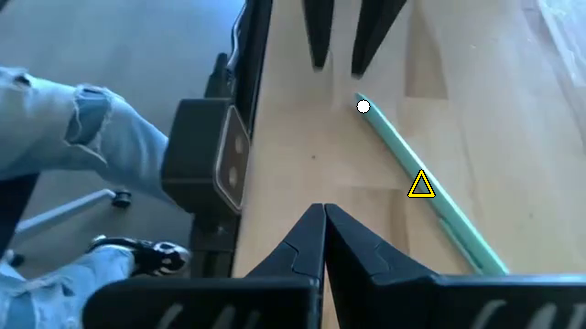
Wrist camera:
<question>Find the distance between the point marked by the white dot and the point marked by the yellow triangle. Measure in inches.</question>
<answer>2.4 in</answer>
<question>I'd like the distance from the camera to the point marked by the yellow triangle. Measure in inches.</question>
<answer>6.9 in</answer>
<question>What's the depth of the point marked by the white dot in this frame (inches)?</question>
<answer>7.8 in</answer>
